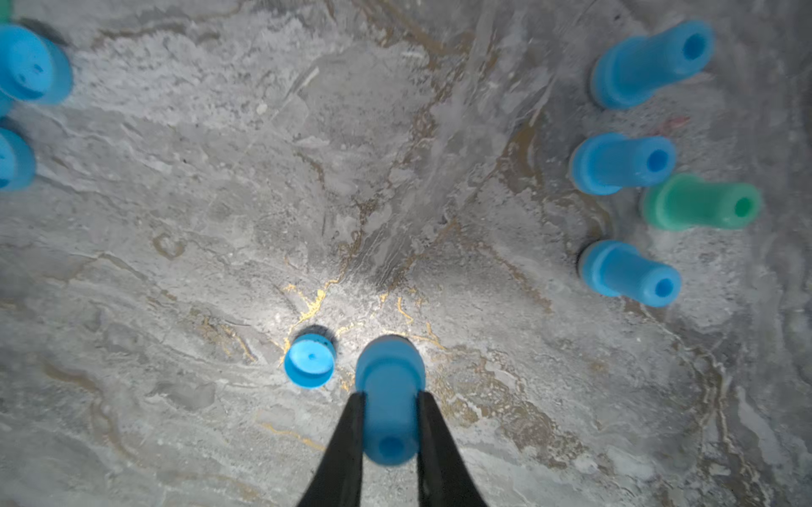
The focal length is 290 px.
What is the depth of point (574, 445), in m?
0.177
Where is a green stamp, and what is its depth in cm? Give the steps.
Pixel: (703, 202)
Edge pixels: (701, 178), (701, 227)
Apparent size = 227 - 178 = 49 px
Physical size: about 2.1 cm
Distance from the camera = focal length * physical size / apparent size = 290 * 2.1 / 49 = 12.4 cm
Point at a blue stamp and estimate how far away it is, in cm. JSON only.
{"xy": [388, 366], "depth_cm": 9.6}
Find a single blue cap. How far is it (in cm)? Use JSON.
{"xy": [308, 361], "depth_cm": 15.3}
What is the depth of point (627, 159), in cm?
11.2
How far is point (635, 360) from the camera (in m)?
0.168
